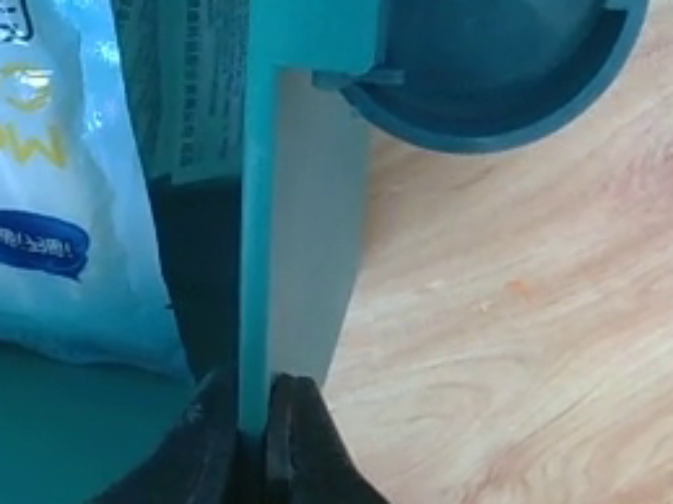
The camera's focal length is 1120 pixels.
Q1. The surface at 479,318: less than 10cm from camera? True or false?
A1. False.

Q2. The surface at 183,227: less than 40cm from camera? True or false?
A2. True.

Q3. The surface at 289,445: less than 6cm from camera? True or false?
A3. False.

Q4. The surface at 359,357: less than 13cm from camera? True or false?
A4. False.

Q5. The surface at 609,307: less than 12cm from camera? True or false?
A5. False.

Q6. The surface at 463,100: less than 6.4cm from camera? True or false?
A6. False.

